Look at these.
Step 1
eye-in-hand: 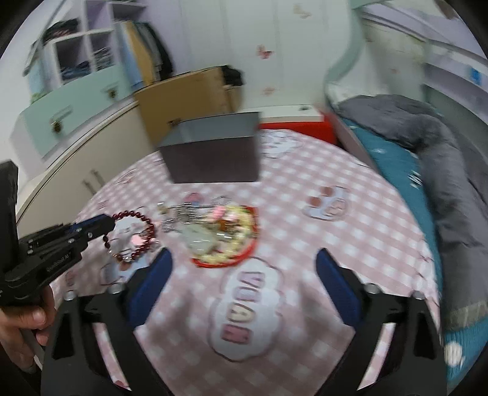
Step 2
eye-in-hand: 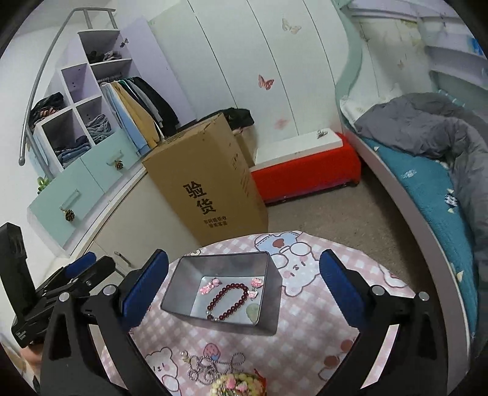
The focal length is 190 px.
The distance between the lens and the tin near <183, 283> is 26.2 cm.
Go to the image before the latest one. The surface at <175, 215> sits 23.4 cm from the camera.
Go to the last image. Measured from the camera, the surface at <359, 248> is 90.3 cm away.
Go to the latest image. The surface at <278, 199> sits 142.6 cm from the camera.
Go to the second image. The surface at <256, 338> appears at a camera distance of 19.6 cm.
